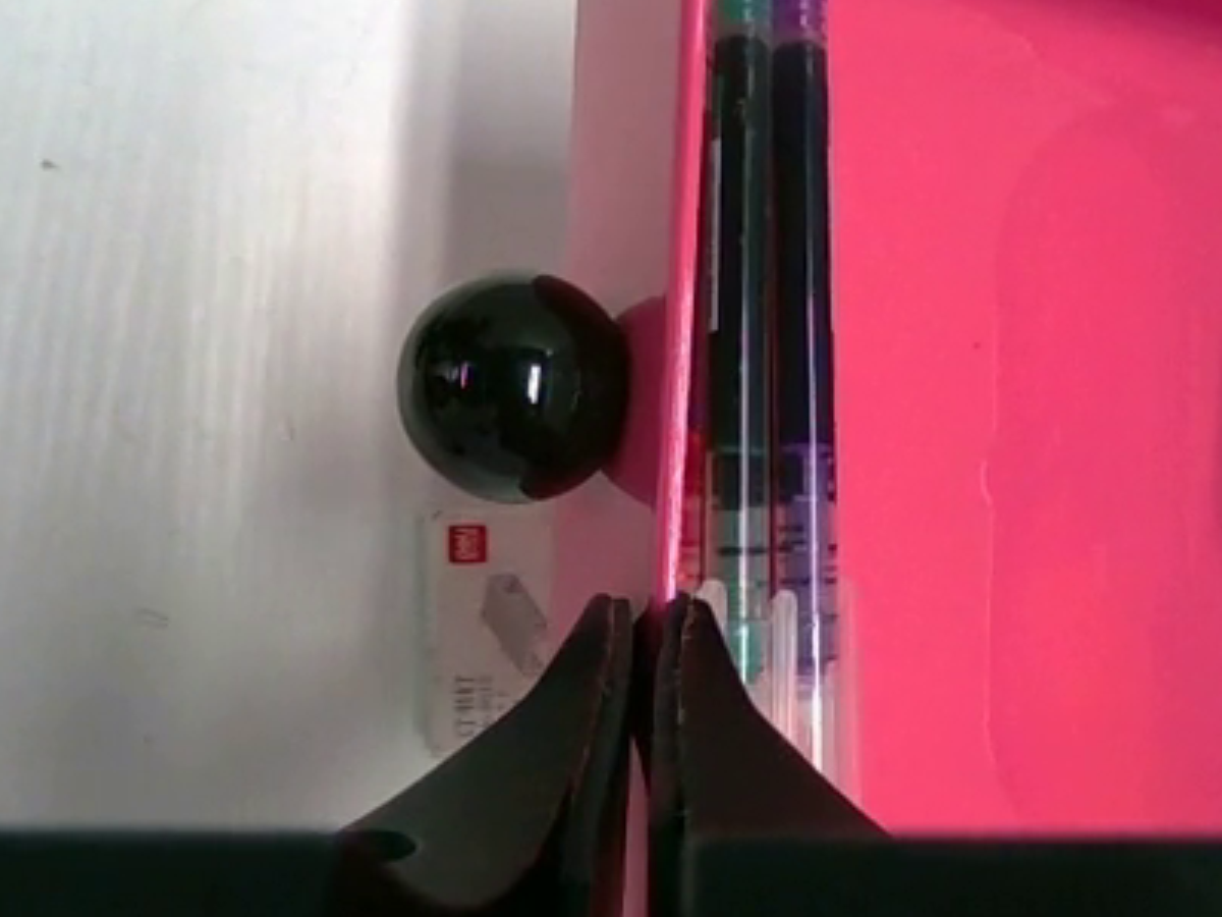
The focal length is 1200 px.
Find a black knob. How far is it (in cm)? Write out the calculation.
Location: (511, 383)
Endpoints: (398, 389), (627, 389)
Apparent size = 627 − 398 = 229 px
Real size ≈ 2.9 cm
Distance from the camera = focal length × real size ÷ apparent size = 1200 × 2.9 ÷ 229 = 15.2 cm
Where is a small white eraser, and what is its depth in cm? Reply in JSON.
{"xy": [468, 628], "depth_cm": 25.7}
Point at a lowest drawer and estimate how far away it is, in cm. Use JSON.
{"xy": [1101, 325], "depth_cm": 21.8}
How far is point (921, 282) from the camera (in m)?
0.207
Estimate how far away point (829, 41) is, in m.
0.200
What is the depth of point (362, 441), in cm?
26.8
